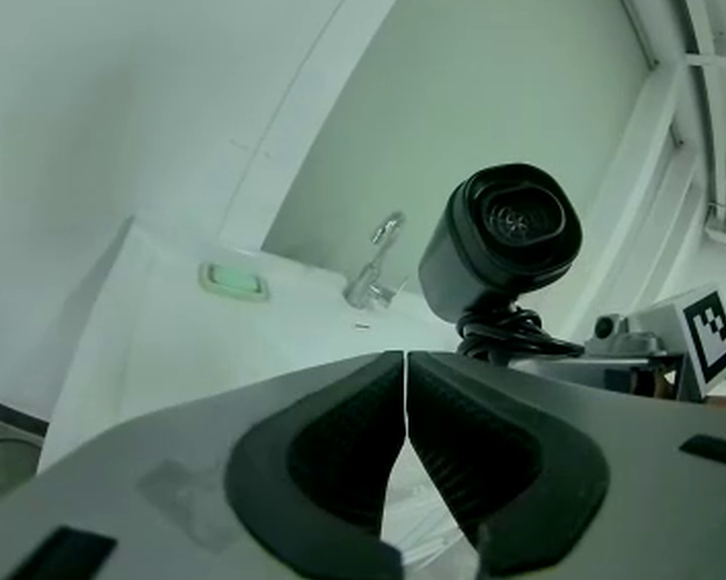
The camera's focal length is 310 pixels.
Depth reading at the spot at (413, 201)? (in m) -> It's about 0.905 m away.
how far apart the spot at (191, 255) and the spot at (331, 171)
(in m) -> It comes to 0.394 m.
The spot at (191, 255) — depth? (in m) -> 0.571 m.
Depth of the spot at (359, 169) from the viewer? (in m) -> Its depth is about 0.782 m.
Is it the spot at (173, 306) or the spot at (331, 171) that's farther from the camera? -> I think the spot at (331, 171).
Where along the depth axis is the spot at (378, 162), counting from the camera? (in m) -> 0.792 m from the camera.
At what distance from the camera does the spot at (384, 11) appear? (in m) -> Roughly 0.457 m from the viewpoint.
